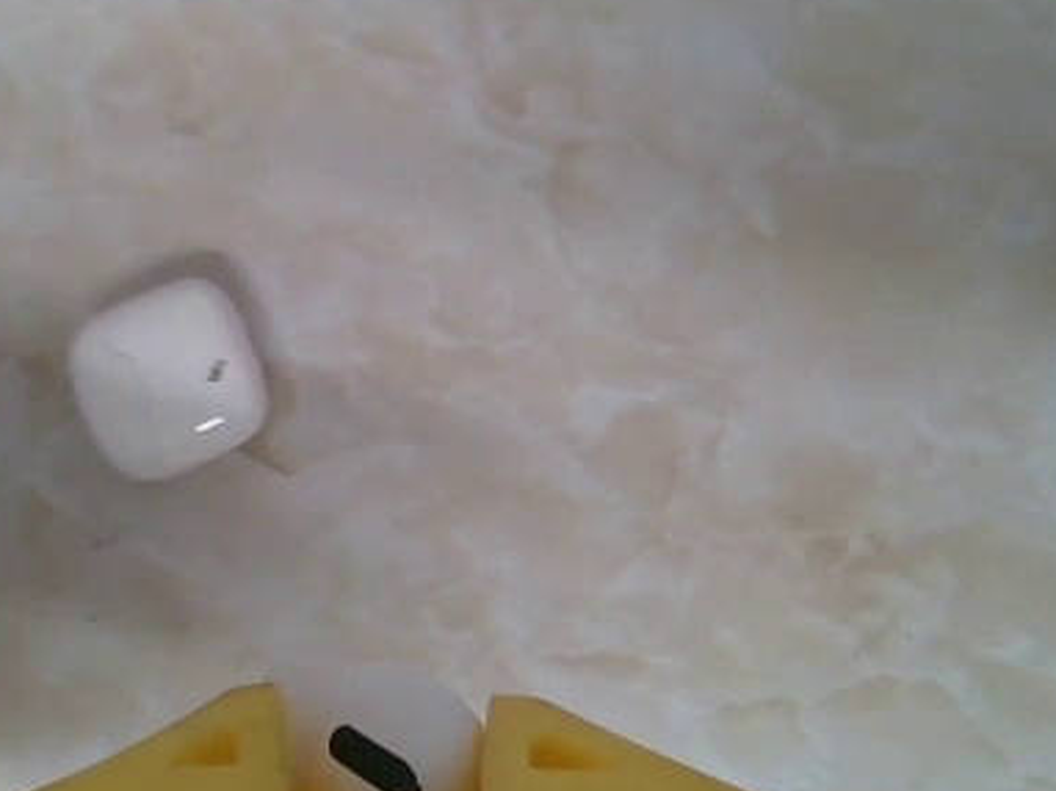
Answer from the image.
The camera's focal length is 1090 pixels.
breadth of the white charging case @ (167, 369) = 5 cm
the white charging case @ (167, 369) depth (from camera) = 26 cm
